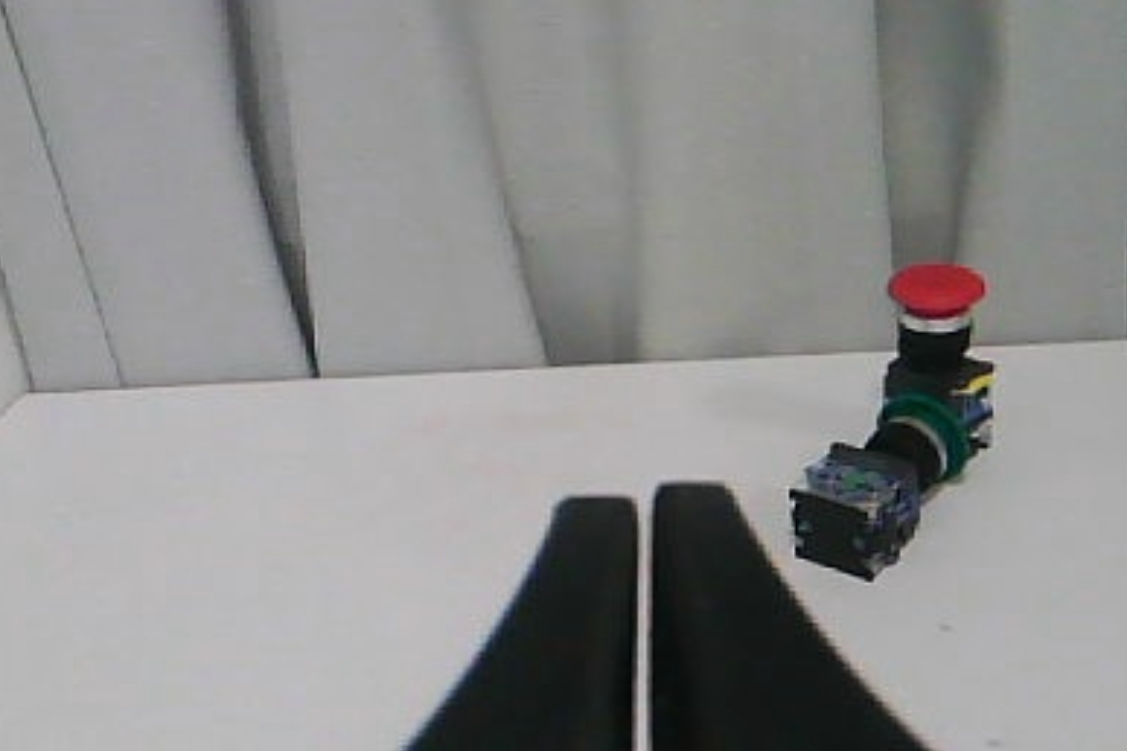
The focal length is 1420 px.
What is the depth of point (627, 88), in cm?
64.9
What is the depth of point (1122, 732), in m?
0.43
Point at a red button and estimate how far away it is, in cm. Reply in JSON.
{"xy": [933, 289], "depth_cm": 56.5}
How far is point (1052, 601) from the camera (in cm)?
49.5
